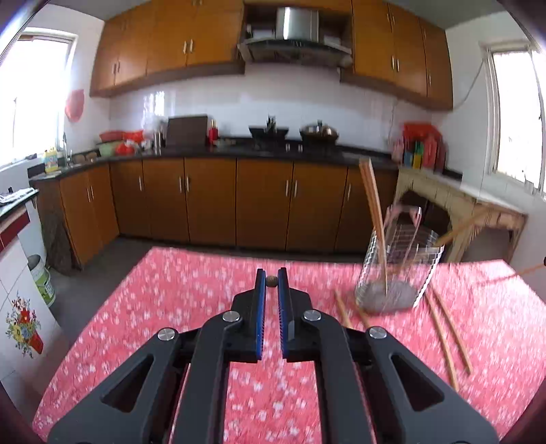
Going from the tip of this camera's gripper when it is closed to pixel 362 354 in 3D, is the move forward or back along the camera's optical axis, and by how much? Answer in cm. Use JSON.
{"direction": "back", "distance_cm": 7.4}

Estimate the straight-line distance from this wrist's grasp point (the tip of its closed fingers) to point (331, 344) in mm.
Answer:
77

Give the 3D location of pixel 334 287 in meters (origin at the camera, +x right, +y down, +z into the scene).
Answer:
(0.118, 0.122, 0.373)

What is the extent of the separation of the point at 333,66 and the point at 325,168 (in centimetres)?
101.7

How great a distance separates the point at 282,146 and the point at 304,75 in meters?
0.772

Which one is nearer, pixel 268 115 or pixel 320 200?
pixel 320 200

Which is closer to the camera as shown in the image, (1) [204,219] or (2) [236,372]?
(2) [236,372]

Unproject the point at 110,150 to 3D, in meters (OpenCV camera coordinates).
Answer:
(-1.549, -0.685, 1.489)

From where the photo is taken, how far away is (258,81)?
157.8cm

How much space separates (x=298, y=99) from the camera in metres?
1.639

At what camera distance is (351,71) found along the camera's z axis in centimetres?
126.4

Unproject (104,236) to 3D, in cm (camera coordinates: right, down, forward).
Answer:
(-140.3, 11.7, 134.1)

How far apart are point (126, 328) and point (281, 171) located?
1250 millimetres

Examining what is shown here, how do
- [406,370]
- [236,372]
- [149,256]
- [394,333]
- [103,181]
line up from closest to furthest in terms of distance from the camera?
[406,370], [236,372], [394,333], [149,256], [103,181]

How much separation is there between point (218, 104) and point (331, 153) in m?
1.099

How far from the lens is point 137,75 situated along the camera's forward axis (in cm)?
120.4

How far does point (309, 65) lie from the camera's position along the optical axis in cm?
146.9

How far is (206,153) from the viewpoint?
1.316 metres

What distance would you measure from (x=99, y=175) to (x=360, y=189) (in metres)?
2.003

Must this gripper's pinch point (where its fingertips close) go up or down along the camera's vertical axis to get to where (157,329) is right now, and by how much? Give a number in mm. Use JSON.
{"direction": "down", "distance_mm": 122}

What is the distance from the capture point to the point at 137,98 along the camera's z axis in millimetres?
1603

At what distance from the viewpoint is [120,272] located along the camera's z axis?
45.28 inches

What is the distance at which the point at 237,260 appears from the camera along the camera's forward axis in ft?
1.432

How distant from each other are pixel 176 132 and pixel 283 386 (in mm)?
2028

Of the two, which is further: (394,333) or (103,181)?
(103,181)

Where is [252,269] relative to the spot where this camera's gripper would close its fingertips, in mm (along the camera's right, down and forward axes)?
(-39, 59, 282)

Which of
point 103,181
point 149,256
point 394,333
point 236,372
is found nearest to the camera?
point 236,372
